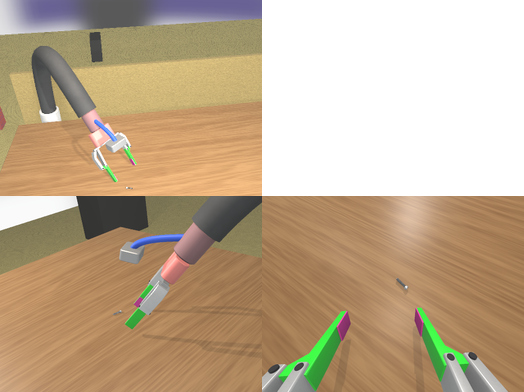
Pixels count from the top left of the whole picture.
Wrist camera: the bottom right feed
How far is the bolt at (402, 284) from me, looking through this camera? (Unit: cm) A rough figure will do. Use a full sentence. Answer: The camera sees the bolt at (402, 284) at a depth of 15 cm.
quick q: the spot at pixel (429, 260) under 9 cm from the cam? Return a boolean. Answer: False
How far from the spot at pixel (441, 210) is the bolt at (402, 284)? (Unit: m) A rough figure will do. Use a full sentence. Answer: The segment joining the bolt at (402, 284) and the spot at pixel (441, 210) has a length of 0.17 m.
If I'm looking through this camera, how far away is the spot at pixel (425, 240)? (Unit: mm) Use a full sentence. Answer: The estimated depth of the spot at pixel (425, 240) from the camera is 173 mm.
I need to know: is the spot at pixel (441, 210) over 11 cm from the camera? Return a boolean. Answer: True
